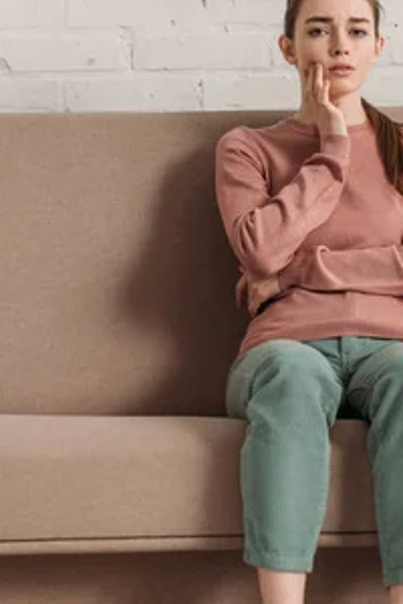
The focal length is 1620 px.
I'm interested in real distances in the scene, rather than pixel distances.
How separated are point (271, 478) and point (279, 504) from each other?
3 cm

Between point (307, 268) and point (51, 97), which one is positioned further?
point (51, 97)

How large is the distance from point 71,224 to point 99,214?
5 centimetres

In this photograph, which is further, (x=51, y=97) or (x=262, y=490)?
(x=51, y=97)

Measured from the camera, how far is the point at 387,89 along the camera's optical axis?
10.1 ft

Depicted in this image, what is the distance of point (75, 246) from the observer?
8.57 feet

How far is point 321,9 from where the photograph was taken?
2523 mm

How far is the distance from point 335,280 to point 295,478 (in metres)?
0.42

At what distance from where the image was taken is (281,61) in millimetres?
3070

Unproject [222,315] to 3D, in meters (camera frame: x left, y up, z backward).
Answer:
(-0.03, -0.02, -2.59)

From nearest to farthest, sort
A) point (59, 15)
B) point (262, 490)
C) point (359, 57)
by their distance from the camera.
1. point (262, 490)
2. point (359, 57)
3. point (59, 15)

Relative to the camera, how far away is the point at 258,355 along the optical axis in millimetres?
2271

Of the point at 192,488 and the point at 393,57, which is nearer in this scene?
the point at 192,488

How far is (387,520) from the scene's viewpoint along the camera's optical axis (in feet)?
6.79

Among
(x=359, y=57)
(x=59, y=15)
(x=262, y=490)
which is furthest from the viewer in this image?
(x=59, y=15)

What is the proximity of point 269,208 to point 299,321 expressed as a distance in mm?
176

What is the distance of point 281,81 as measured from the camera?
10.1 ft

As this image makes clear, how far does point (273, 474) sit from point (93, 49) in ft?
4.12

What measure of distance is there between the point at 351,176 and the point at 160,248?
0.33 m

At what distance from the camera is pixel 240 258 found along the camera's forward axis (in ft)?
7.92

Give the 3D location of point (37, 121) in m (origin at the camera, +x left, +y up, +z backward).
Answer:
(0.27, 0.30, -2.68)

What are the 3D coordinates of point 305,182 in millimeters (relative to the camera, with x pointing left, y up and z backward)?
(-155, 179, -2423)

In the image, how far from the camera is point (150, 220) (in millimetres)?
2626
